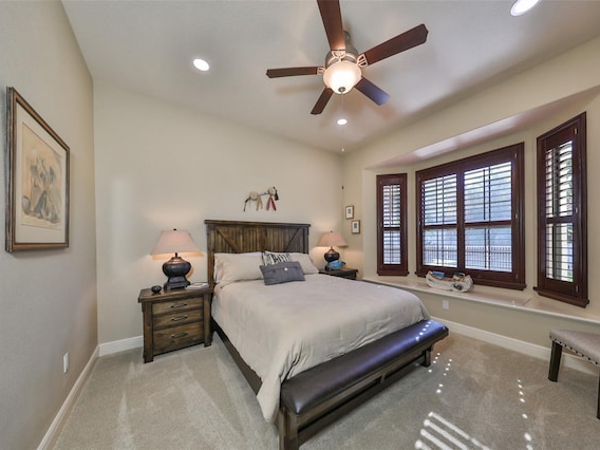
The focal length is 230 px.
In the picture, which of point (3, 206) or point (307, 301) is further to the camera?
point (307, 301)

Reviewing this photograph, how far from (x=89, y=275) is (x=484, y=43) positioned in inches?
169

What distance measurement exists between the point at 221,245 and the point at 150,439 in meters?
2.06

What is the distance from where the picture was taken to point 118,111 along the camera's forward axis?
8.89 ft

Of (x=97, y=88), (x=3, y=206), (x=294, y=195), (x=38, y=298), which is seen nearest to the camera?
(x=3, y=206)

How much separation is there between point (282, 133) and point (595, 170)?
3641mm

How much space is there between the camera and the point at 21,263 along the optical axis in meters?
1.24

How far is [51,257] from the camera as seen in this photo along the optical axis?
1570mm

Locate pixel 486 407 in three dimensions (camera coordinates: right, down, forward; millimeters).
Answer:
(1398, 1363, 1663)

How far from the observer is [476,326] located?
280 centimetres

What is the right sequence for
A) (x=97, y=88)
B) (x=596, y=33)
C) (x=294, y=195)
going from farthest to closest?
(x=294, y=195)
(x=97, y=88)
(x=596, y=33)

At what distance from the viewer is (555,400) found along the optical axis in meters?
1.70

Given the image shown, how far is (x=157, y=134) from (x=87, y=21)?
3.75ft

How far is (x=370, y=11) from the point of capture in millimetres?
1706

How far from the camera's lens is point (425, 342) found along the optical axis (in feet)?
6.32

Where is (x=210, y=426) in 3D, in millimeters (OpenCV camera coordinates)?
(-604, 1370, 1570)

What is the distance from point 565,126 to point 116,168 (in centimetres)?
491

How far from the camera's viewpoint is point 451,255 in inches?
139

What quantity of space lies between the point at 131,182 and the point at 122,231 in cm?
59

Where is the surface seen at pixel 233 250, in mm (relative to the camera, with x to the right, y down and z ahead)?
(-949, 375, 3329)

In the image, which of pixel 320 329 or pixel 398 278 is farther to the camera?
pixel 398 278

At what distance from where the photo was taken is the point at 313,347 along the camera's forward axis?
4.87 ft

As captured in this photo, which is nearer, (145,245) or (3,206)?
(3,206)
